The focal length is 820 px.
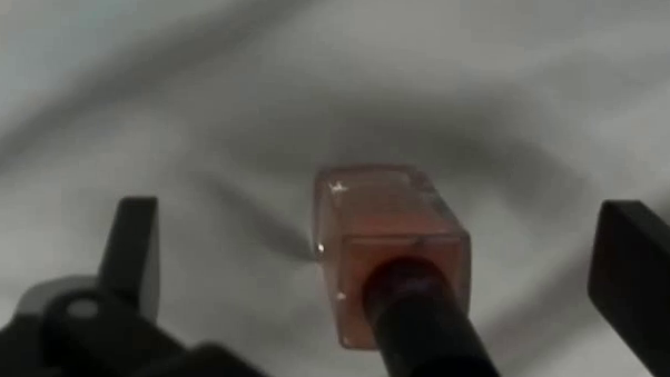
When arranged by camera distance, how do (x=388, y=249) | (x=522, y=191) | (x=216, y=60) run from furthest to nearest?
1. (x=522, y=191)
2. (x=216, y=60)
3. (x=388, y=249)

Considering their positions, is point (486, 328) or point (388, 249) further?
point (486, 328)

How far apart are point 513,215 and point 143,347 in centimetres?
12.9

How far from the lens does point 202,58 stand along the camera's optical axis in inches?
7.44

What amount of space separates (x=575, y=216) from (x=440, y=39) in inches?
2.28

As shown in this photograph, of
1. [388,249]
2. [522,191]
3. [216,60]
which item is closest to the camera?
[388,249]

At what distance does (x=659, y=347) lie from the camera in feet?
0.487

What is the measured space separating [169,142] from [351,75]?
0.047 m

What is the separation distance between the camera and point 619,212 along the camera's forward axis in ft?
0.526

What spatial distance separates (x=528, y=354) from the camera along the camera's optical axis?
22.7 centimetres

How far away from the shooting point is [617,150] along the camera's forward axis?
210mm

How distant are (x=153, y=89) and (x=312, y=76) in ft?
0.125

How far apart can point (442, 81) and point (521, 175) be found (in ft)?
0.104

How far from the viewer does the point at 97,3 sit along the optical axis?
182mm

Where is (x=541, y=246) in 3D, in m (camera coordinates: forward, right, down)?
(0.217, 0.051, 0.014)

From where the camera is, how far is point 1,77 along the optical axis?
18.4 centimetres

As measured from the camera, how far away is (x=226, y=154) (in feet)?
0.650

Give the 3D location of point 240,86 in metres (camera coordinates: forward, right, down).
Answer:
(0.193, -0.022, -0.024)

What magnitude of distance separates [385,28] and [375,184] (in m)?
0.037

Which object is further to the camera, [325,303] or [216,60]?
[325,303]

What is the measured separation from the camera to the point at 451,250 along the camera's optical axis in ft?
0.527

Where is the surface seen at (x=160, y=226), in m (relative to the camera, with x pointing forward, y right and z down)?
(0.203, -0.044, 0.010)

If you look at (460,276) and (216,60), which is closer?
(460,276)
